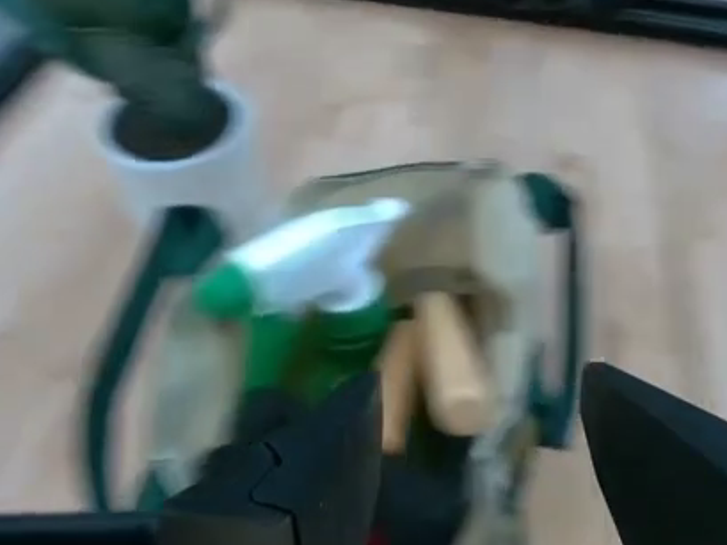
From the lens, the green spray bottle seen at (295, 297) is about 0.205 m away.
The z-distance from the camera to the spot at pixel (239, 187) is 0.392 m.
The camera is separated from the spot at pixel (608, 258) by 0.399 m.
The range from the camera to the spot at pixel (137, 102) is 0.342 m.
Comparing the spot at pixel (646, 251) with the spot at pixel (395, 20), the object at greater depth is the spot at pixel (395, 20).
The spot at pixel (180, 405) lies at roughly 0.187 m from the camera.
The z-distance from the camera to the spot at pixel (719, 460) is 0.063 m.
